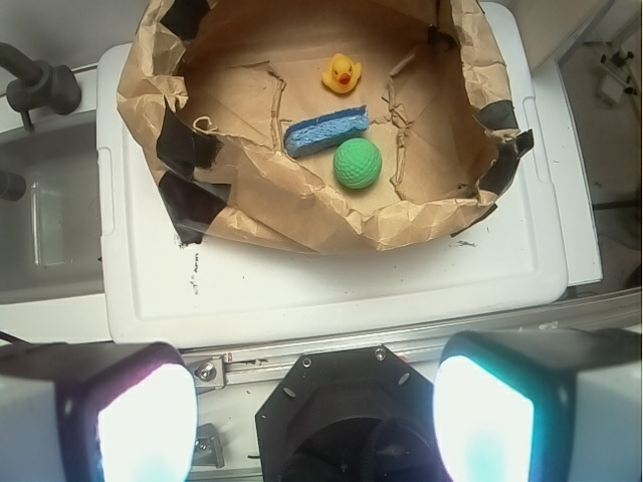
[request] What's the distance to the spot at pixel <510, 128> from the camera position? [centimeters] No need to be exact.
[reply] The camera is 19 centimeters from the spot at pixel <510, 128>.
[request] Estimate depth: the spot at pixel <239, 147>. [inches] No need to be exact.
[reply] Close to 7 inches.
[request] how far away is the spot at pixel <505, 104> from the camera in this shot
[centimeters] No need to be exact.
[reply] It's 19 centimeters away.
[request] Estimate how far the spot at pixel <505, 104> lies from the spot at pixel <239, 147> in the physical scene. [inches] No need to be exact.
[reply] About 6 inches.
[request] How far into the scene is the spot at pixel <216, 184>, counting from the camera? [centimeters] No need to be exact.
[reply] Looks like 21 centimeters.
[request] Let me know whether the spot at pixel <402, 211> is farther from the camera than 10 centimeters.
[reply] yes
